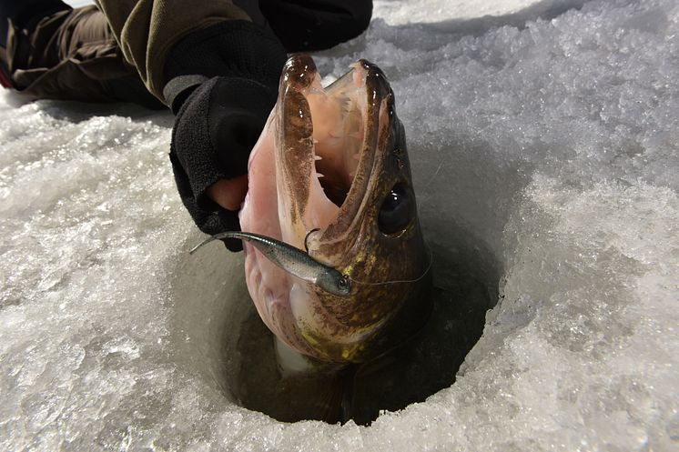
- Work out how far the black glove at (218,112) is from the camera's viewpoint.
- Depth: 35.5 cm.
